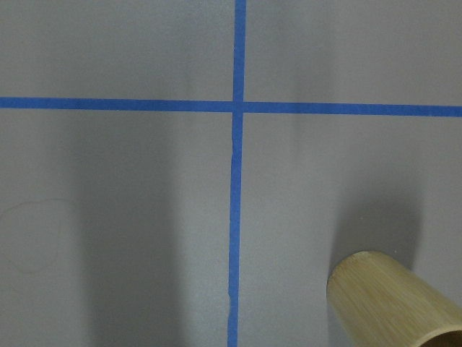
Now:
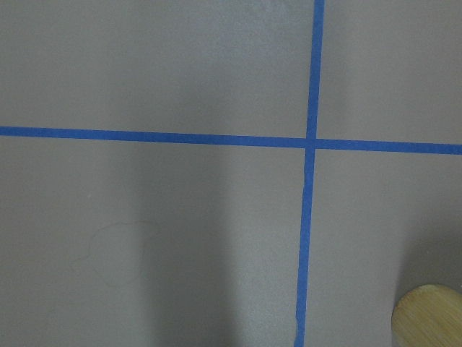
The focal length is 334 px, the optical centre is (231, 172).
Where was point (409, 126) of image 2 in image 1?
[340, 86]
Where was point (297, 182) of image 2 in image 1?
[225, 150]
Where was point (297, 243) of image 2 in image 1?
[227, 216]
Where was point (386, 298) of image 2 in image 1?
[320, 267]
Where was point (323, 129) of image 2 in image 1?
[251, 91]
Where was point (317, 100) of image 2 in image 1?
[243, 59]
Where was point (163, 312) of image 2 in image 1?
[85, 297]
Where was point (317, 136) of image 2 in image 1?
[245, 99]
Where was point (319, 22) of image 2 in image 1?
out of view
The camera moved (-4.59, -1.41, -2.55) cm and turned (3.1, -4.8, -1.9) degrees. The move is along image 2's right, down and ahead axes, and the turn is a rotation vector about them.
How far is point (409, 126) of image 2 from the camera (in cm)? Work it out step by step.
In image 1: (340, 86)
Lens distortion: small
Without the rotation = (340, 86) rotated by (-3.1, 4.8, 1.9) degrees = (373, 107)
Parallax in x = 373 - 409 = -36 px
Pixels from centre = 373 - 231 = 142 px
Depth = (focal length * move right - pixels from centre * move ahead) / parallax = (334 * (-4.59) - 142 * (-2.55)) / (-36) = (-1533.06 - (-362.1)) / (-36) = -1170.96 / (-36) = 32.5 cm
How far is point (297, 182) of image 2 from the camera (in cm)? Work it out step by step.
In image 1: (225, 150)
Lens distortion: small
Without the rotation = (225, 150) rotated by (-3.1, 4.8, 1.9) degrees = (253, 168)
Parallax in x = 253 - 297 = -44 px
Pixels from centre = 253 - 231 = 22 px
Depth = (focal length * move right - pixels from centre * move ahead) / parallax = (334 * (-4.59) - 22 * (-2.55)) / (-44) = (-1533.06 - (-56.1)) / (-44) = -1476.96 / (-44) = 33.6 cm
